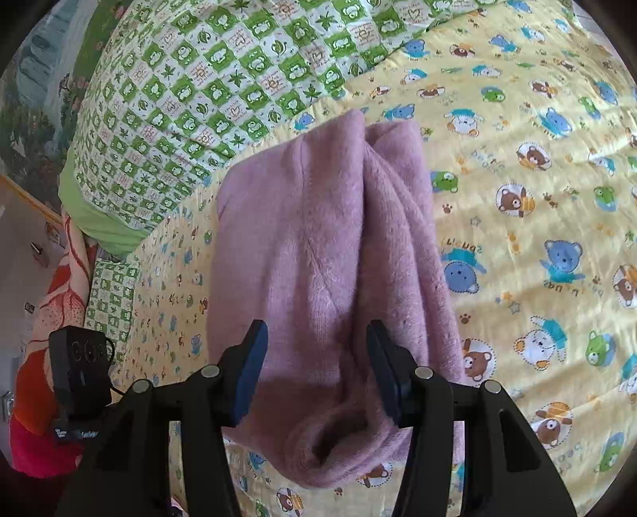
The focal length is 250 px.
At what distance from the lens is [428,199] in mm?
157

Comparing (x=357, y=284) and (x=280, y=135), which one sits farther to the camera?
(x=280, y=135)

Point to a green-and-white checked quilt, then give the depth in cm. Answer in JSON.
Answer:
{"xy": [223, 80], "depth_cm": 27.2}

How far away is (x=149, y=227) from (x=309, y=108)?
0.546 m

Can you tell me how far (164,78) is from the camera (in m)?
0.249

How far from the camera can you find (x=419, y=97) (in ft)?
0.638

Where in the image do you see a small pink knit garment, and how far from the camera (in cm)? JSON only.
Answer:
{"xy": [319, 255], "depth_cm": 13.8}

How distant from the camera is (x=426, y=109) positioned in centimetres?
18.3

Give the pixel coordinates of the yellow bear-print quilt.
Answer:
(538, 199)

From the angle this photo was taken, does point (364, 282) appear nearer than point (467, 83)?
Yes

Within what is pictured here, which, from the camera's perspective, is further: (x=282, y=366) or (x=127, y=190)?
(x=127, y=190)

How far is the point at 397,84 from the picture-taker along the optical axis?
22.7cm

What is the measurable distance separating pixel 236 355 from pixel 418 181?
0.159 meters

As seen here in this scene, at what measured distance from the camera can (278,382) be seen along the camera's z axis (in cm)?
12.9

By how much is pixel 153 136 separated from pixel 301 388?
0.469 metres

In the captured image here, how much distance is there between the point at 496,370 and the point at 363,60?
1.205 feet

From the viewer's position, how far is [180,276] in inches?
16.06

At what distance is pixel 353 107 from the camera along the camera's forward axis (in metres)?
0.264

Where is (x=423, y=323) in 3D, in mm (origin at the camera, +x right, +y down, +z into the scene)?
(51, 29, 106)

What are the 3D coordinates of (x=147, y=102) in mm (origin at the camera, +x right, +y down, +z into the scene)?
(-286, -273, 273)
